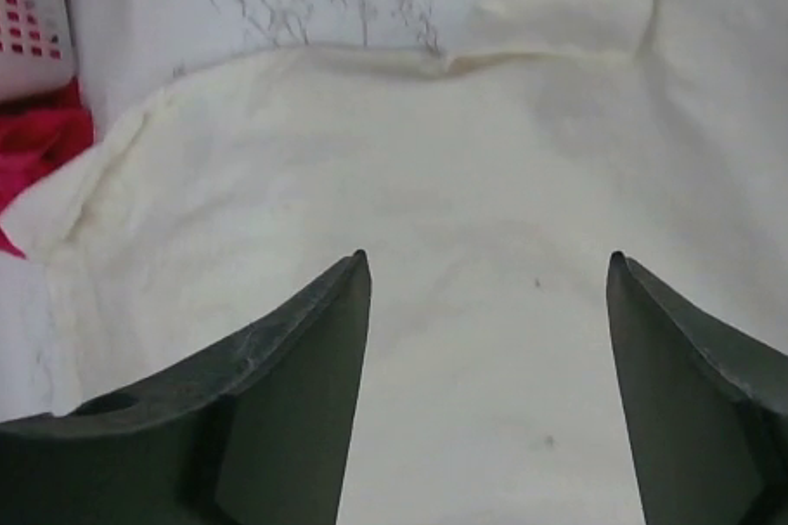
Does the white basket seen at (x=7, y=45) fall inside a 200 millimeters radius around the gripper's fingertips? Return JSON.
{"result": false}
Gripper to the right of the cloth seen at (x=4, y=149)? Return JSON.
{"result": true}
In the image, going from the cloth seen at (x=4, y=149) to the white basket seen at (x=7, y=45), is the direction up or down? Return JSON.
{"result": "up"}
